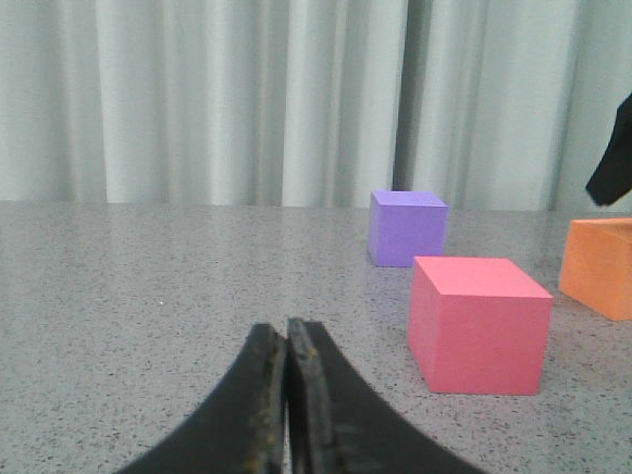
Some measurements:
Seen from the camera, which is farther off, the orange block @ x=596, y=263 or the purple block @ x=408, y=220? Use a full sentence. Depth comparison of the orange block @ x=596, y=263 and the purple block @ x=408, y=220: the farther is the purple block.
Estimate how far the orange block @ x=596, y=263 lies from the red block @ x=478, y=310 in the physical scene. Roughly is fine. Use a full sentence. The red block @ x=478, y=310 and the orange block @ x=596, y=263 sit about 19 cm from each other.
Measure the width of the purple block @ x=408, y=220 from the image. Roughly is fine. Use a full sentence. The breadth of the purple block @ x=408, y=220 is about 7 cm.
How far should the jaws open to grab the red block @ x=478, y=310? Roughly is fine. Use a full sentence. Edge to edge, the red block @ x=478, y=310 spans 8 cm.
